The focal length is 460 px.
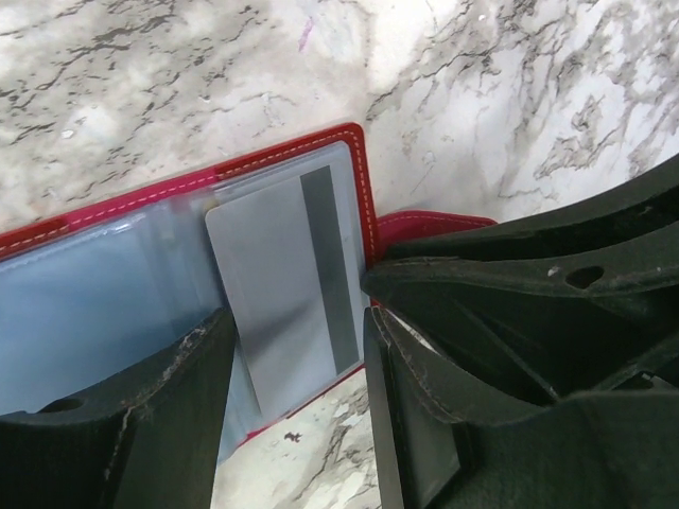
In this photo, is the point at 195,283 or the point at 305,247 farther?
the point at 305,247

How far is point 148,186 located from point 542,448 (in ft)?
0.40

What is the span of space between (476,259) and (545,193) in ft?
0.41

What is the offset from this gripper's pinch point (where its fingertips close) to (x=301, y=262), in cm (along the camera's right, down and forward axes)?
(-0.1, -1.8, 1.7)

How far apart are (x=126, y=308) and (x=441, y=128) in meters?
0.14

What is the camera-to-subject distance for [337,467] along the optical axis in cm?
21.7

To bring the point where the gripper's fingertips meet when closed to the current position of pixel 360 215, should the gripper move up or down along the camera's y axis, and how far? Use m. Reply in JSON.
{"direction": "up", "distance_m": 0.036}

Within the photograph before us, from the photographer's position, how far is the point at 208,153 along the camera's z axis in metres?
0.14

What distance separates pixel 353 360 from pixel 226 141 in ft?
0.34

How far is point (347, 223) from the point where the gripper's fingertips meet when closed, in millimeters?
45

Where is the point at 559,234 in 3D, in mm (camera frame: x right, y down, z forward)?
(71, -6, 151)

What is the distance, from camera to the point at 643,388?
12.3cm

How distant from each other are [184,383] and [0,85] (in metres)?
0.08

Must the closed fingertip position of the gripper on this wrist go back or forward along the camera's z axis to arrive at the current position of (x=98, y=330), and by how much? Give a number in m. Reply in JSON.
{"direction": "back", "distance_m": 0.019}

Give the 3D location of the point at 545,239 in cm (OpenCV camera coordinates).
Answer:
(6.8, -0.5, 15.4)

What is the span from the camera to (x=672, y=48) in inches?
12.47

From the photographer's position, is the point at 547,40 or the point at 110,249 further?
the point at 547,40

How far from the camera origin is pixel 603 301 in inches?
4.87

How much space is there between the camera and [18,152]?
10.9 centimetres

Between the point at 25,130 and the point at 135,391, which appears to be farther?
the point at 25,130

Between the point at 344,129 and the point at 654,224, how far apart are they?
101 millimetres

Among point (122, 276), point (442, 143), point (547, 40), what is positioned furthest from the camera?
point (547, 40)

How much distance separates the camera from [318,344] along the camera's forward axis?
7.09 inches

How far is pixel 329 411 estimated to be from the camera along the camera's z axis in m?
0.20

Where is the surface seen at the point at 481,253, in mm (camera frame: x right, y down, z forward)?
(51, 0, 167)

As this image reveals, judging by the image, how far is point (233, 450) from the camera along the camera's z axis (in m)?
0.17

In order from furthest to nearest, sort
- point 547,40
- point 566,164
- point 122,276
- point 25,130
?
1. point 566,164
2. point 547,40
3. point 122,276
4. point 25,130
